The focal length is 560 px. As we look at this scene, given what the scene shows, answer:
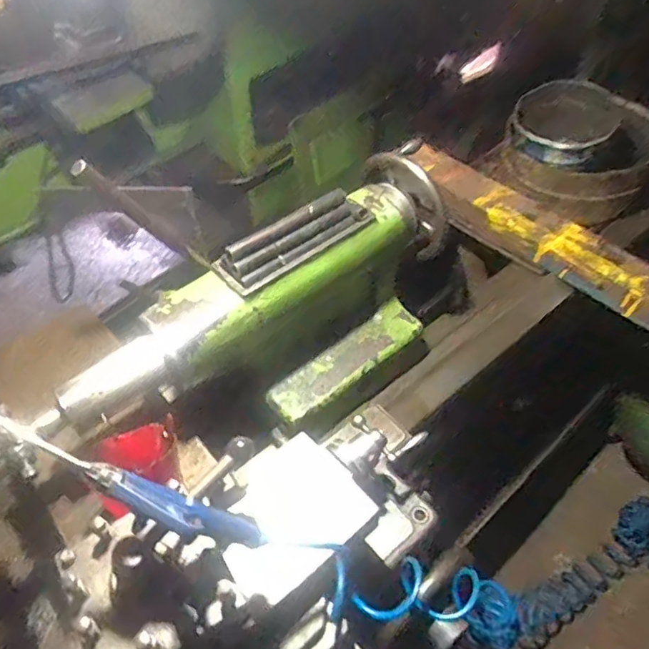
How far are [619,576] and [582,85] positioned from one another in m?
1.31

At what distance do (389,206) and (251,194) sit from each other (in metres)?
1.34

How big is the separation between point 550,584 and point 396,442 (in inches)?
38.20

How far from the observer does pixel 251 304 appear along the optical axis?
0.75m

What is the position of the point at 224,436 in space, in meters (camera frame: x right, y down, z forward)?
(-0.197, 0.217, 1.091)

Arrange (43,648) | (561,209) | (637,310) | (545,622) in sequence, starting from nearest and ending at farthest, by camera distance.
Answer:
1. (43,648)
2. (637,310)
3. (561,209)
4. (545,622)

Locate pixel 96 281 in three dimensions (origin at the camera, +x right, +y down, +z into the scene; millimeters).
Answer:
(-915, -174, 2157)

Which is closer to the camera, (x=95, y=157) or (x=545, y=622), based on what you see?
(x=545, y=622)

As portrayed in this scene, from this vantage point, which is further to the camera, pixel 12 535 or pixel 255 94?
pixel 255 94

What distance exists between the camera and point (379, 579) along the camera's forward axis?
75.0cm

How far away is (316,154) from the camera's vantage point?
2112 millimetres

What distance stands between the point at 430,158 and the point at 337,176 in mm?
938

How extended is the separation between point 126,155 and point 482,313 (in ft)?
4.29

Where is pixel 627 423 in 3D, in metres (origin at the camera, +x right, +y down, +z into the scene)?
(0.838, 0.272, 1.653)

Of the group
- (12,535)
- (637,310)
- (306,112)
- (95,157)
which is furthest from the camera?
(306,112)

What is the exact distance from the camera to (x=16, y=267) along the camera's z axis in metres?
1.97

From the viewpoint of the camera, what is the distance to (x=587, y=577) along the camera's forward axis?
1.62m

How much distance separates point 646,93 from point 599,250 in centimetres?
66.1

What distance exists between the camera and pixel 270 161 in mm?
2070

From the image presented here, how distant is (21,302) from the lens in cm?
200.3

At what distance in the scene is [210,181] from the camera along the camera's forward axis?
2.05 m

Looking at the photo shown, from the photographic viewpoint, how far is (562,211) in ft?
4.44

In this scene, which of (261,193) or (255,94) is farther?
(261,193)
